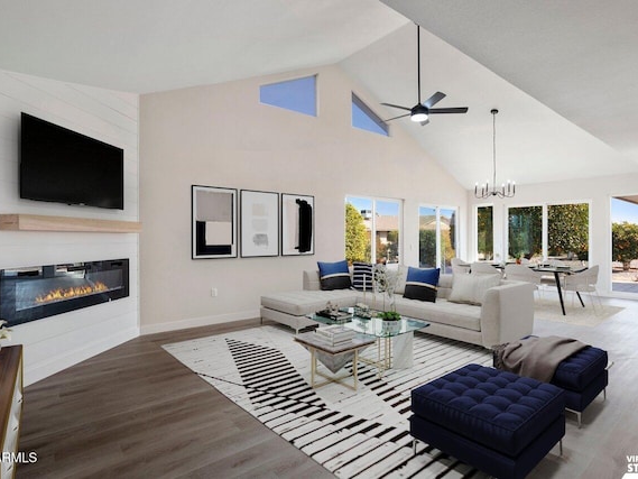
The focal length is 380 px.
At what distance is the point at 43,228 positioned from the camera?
331cm

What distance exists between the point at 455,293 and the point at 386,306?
925mm

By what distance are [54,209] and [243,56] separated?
250cm

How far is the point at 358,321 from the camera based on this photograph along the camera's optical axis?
13.1ft

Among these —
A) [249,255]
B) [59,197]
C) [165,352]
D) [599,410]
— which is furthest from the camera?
[249,255]

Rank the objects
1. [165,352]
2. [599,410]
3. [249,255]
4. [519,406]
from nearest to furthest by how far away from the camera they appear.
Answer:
[519,406]
[599,410]
[165,352]
[249,255]

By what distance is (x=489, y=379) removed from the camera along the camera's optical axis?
2.40 m

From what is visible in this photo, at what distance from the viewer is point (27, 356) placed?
332cm

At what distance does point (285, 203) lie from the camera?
6340 millimetres

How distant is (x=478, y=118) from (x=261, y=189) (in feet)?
14.1

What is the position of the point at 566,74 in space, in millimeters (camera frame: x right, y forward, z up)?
(2154, 3296, 1434)

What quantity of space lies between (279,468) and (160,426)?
989 millimetres

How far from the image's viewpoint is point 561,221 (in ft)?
28.5

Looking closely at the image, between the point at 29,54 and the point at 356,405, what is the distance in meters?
3.78

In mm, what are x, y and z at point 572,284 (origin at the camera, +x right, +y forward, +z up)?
(4262, 6377, -755)

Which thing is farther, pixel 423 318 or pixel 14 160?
pixel 423 318

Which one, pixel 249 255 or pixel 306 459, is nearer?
pixel 306 459

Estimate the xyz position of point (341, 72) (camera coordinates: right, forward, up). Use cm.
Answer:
(43, 725, 321)

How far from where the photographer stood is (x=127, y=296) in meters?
4.67

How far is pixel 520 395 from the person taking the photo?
7.12ft

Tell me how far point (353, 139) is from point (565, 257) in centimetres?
551

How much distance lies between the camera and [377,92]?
7580 millimetres

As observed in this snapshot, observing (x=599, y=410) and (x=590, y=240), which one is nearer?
(x=599, y=410)
